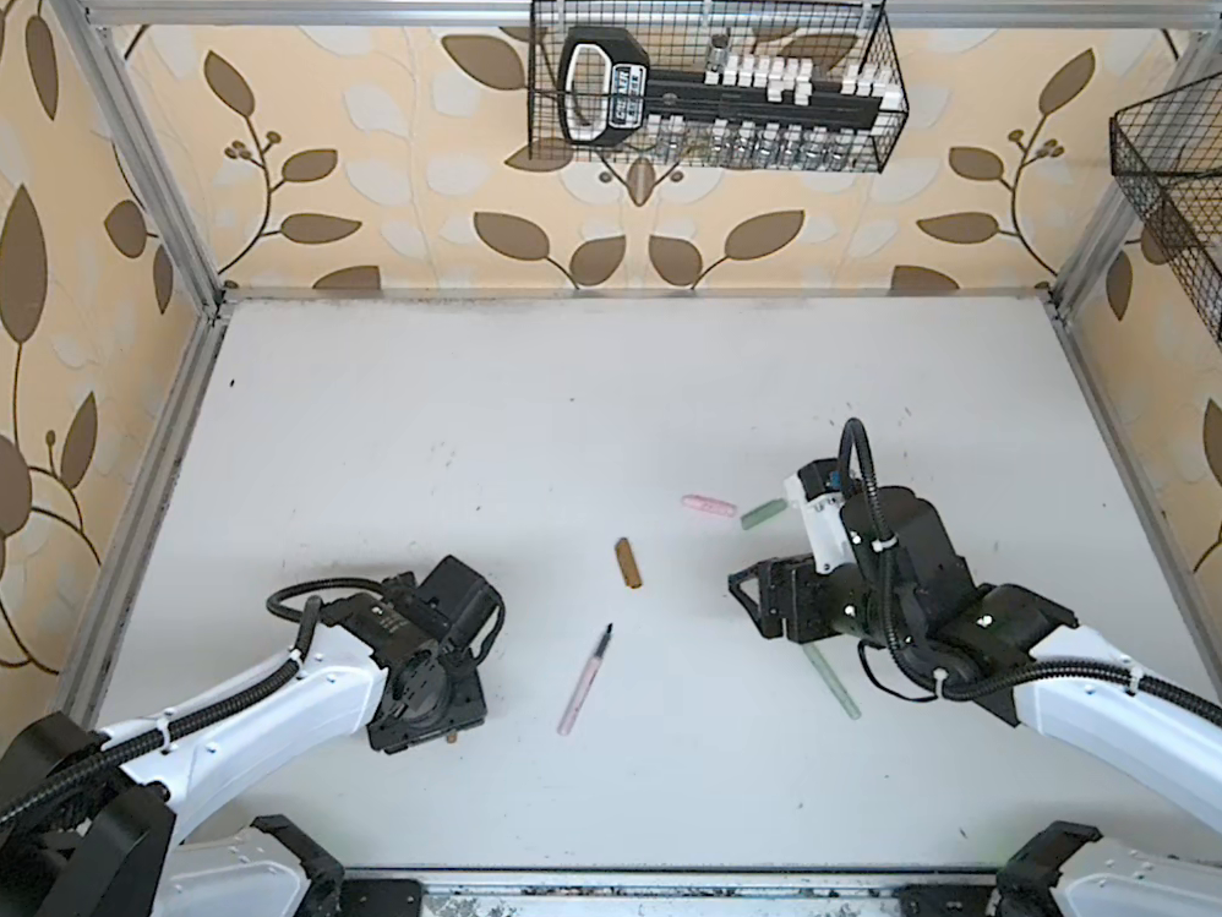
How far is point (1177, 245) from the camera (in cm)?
82.4
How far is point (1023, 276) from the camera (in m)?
1.237
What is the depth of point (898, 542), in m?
0.623
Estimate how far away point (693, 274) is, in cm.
124.2
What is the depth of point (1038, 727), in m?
0.569
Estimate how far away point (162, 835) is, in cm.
43.5
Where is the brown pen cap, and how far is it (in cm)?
(631, 571), 96.4 cm
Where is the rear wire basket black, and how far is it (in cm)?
(640, 61), 82.7 cm
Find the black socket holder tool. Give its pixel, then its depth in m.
(731, 110), 0.855 m
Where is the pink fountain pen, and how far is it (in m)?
(584, 687), 0.883 m
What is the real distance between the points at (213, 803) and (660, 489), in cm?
61.9
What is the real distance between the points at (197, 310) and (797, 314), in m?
0.826
